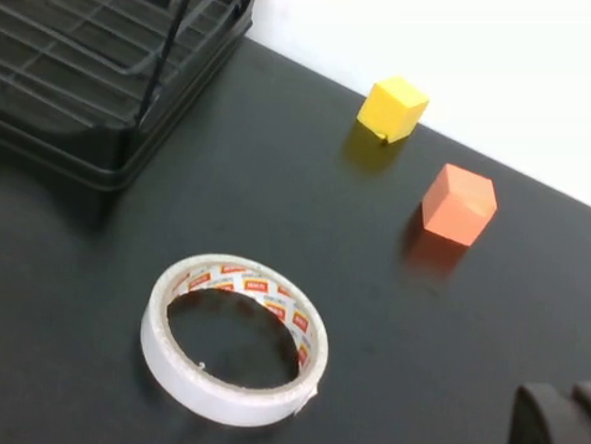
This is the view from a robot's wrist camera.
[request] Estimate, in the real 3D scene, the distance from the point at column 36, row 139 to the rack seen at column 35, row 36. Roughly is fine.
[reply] 0.11 meters
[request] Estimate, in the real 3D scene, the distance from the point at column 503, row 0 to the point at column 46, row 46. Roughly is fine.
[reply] 0.35 meters
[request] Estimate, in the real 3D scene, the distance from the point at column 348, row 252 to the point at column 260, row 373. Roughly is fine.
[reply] 0.13 meters
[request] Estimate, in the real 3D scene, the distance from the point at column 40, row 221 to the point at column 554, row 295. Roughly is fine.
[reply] 0.36 meters
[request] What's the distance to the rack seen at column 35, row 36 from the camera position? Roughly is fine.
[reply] 0.49 meters
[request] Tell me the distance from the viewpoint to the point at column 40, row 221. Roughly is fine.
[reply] 0.39 meters
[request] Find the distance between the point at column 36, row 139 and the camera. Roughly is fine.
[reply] 0.42 meters
